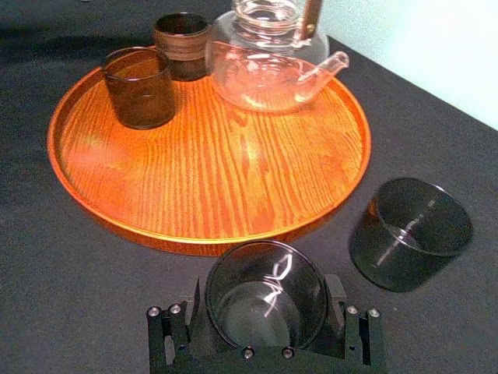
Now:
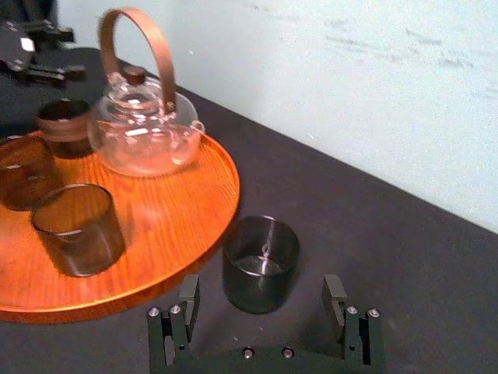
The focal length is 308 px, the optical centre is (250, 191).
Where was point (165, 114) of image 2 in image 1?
[300, 39]
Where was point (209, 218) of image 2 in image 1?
[332, 170]
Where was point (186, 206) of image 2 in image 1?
[305, 151]
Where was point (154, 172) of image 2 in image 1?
[272, 107]
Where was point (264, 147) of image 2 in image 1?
[393, 97]
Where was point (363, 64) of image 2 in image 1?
out of view
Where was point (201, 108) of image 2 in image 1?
hidden
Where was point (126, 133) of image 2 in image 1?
[248, 57]
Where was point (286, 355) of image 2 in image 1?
on the gripper
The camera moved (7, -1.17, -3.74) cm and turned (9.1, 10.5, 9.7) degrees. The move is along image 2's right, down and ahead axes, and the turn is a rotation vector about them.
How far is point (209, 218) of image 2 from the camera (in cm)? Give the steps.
Match in image 1: (332, 170)
Lens distortion: small
With the camera's turn undone = (332, 170) rotated by (-9.1, -10.5, -9.7) degrees = (273, 210)
Shift in x = 273 − 209 = 64 px
Pixels from centre = 273 − 250 = 23 px
Depth = (focal length × move right − pixels from centre × move ahead) / shift = (308 × 7 − 23 × (-3.74)) / 64 = (2156 − (-86.02)) / 64 = 2242.02 / 64 = 35.0 cm
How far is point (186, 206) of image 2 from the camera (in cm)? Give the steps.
Match in image 1: (305, 151)
Lens distortion: small
With the camera's turn undone = (305, 151) rotated by (-9.1, -10.5, -9.7) degrees = (245, 197)
Shift in x = 245 − 186 = 59 px
Pixels from centre = 245 − 250 = -5 px
Depth = (focal length × move right − pixels from centre × move ahead) / shift = (308 × 7 − (-5) × (-3.74)) / 59 = (2156 − 18.7) / 59 = 2137.3 / 59 = 36.2 cm
